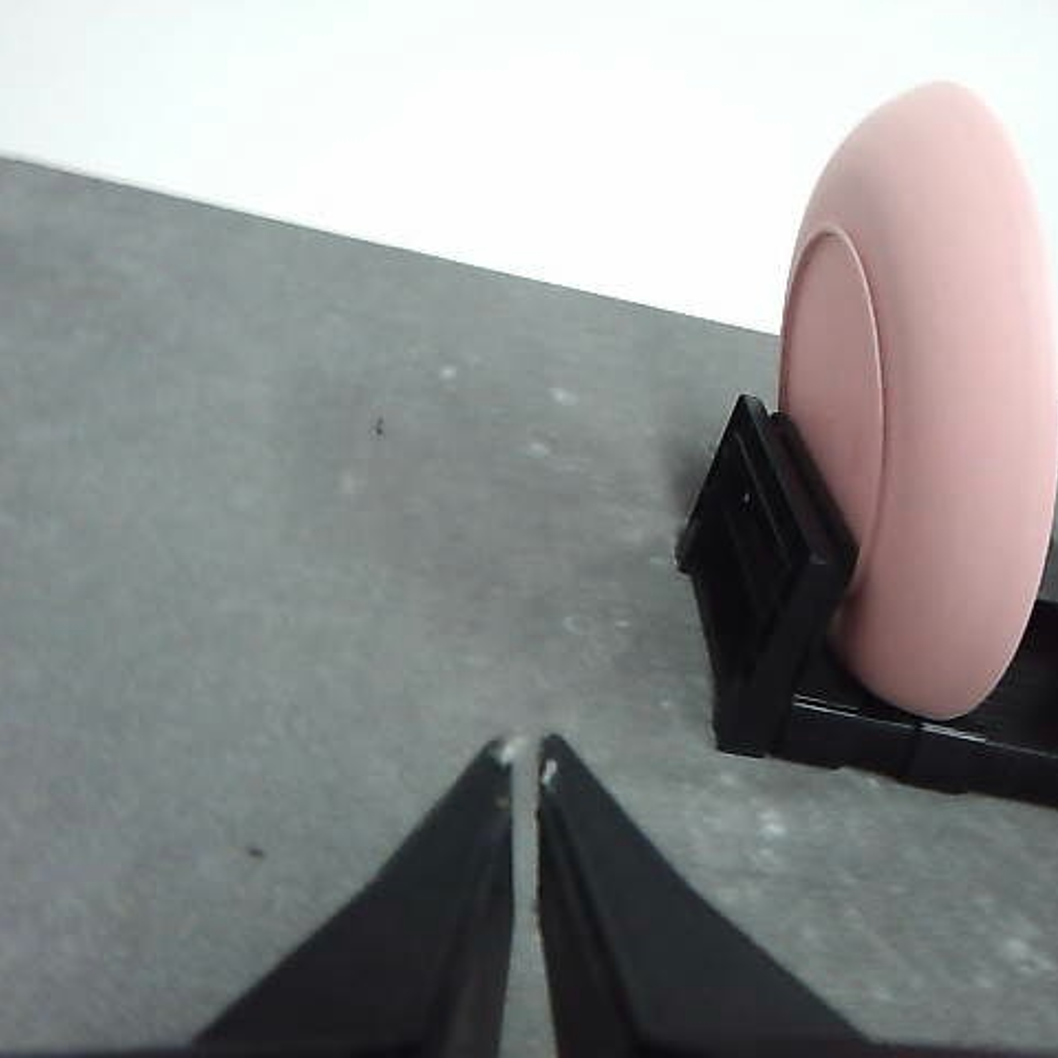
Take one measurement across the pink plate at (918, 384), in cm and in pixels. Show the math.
Actual size ≈ 18.2 cm
Edges: (900, 98), (941, 718)
Size in pixels = √((941 - 900)² + (718 - 98)²) = 621 px
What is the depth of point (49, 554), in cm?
33.1
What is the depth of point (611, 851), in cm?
9.2
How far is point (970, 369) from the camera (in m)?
0.246
